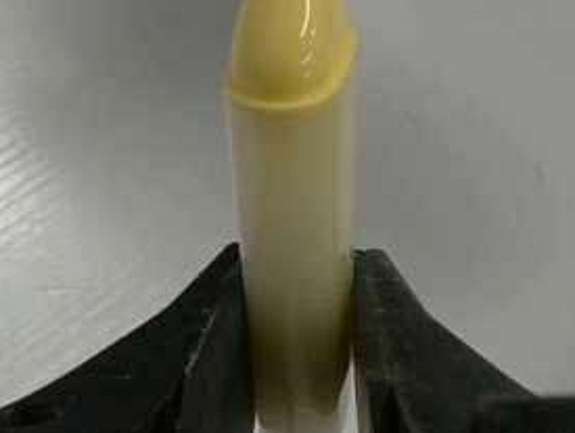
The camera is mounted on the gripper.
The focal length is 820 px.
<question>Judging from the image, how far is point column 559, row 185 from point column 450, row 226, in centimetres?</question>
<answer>6.8</answer>
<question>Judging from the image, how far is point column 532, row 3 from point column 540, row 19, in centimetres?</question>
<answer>1.0</answer>
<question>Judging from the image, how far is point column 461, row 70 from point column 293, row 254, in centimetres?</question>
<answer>28.5</answer>
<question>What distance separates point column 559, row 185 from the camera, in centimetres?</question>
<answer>36.9</answer>
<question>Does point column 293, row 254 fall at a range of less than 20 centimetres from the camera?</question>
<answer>Yes</answer>
